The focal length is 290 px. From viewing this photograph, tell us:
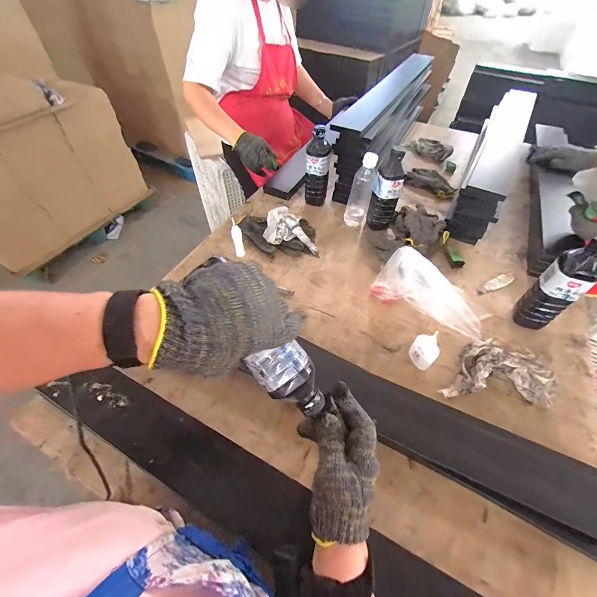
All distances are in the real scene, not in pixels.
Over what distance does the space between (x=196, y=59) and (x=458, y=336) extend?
95.4 centimetres

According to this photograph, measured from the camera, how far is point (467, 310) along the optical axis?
511 millimetres

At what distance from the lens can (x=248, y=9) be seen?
2.650 feet

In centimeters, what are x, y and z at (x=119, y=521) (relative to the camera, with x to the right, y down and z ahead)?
(-14.6, 18.1, 23.4)

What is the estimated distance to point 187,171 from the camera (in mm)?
1991

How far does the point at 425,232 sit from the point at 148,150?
6.089 feet

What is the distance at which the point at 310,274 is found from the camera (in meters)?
0.688

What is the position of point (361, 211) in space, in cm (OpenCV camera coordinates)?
(17.2, -23.5, 78.0)

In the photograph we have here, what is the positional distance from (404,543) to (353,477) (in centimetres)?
18.6

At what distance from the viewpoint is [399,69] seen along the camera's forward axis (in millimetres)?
933

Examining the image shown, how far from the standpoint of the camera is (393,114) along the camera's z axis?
0.866 meters

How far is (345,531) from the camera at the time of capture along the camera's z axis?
0.905 ft

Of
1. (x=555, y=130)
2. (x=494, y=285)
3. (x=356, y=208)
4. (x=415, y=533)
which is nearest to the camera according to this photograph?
(x=415, y=533)

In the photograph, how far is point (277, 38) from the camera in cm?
94.0

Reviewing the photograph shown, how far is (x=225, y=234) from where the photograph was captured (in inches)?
28.93

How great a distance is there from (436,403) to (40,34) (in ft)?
5.676

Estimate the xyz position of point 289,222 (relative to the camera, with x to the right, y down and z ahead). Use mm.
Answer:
(-23, -193, 734)

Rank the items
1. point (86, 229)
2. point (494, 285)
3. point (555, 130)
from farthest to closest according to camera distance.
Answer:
point (86, 229) → point (555, 130) → point (494, 285)

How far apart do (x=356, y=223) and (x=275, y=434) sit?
56.9 cm

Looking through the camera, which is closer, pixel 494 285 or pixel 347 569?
pixel 347 569

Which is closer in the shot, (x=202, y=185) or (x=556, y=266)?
(x=556, y=266)

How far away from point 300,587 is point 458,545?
227 millimetres

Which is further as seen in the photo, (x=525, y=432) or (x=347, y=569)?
(x=525, y=432)
